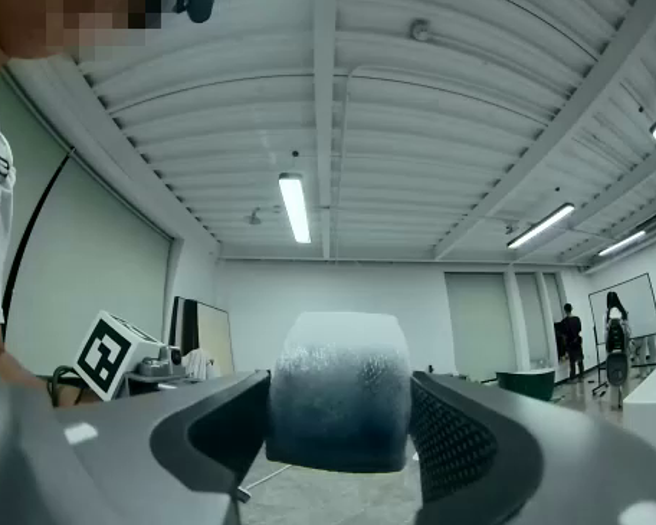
Prompt: Find any block and give the pixel.
Response: (335, 391)

Prompt: Could you estimate how far pixel (304, 99) is from the camera in cm?
Response: ~140.3cm

Prompt: Tell me the distance from the camera to pixel (471, 220). (Unit: cm)
Response: ~257.8cm

